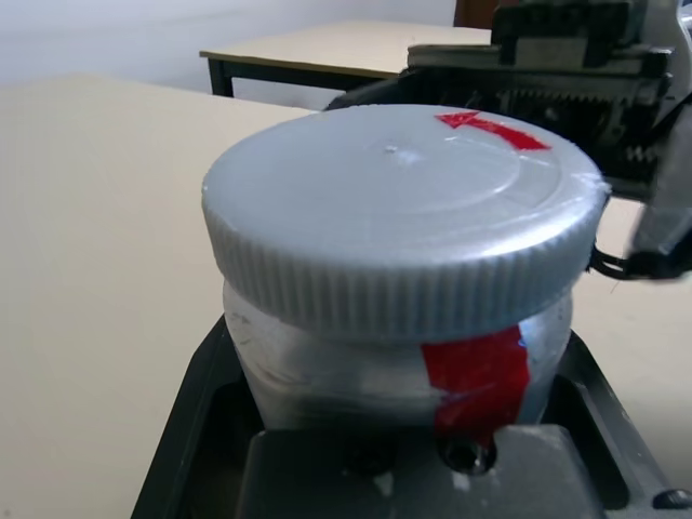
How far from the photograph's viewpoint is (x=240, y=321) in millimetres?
73

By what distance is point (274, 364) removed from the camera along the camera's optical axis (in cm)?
7.0

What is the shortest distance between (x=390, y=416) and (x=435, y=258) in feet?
0.086

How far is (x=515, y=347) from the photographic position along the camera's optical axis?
0.205ft

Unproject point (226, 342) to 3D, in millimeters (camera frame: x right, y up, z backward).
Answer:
(-25, -17, -89)

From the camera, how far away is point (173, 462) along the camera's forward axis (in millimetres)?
68

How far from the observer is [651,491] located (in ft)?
0.201

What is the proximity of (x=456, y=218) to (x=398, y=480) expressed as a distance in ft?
0.118

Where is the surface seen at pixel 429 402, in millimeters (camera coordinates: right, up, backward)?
(12, -20, -61)

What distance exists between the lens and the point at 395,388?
0.062 meters

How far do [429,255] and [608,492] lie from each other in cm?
4.9

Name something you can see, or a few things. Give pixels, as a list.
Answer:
- ribbed grey cap (400, 215)

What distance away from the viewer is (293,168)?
71mm

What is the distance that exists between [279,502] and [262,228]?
1.40 inches

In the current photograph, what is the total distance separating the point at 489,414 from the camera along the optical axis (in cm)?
6.4
